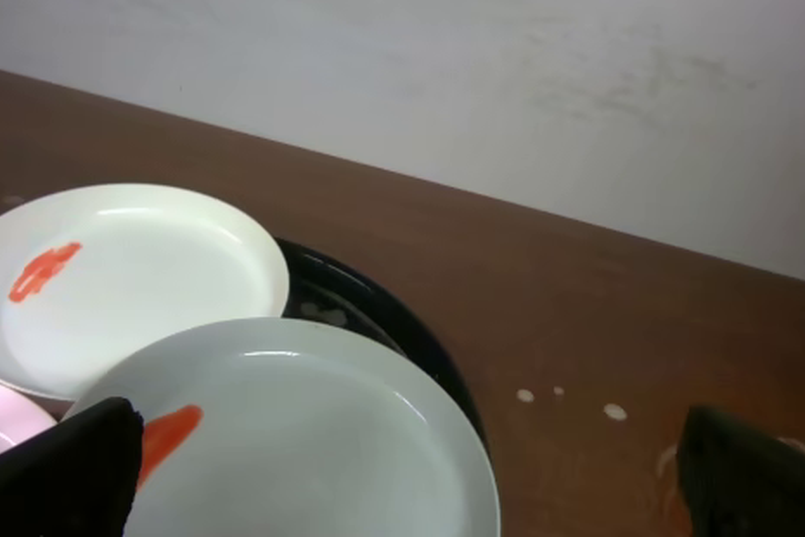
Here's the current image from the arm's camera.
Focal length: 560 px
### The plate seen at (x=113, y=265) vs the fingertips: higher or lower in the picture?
higher

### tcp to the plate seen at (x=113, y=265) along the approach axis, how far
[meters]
approx. 0.253 meters

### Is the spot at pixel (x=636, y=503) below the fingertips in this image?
yes

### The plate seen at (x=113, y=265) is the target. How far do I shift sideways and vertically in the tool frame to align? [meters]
0.197 meters to the left; 0.109 meters down

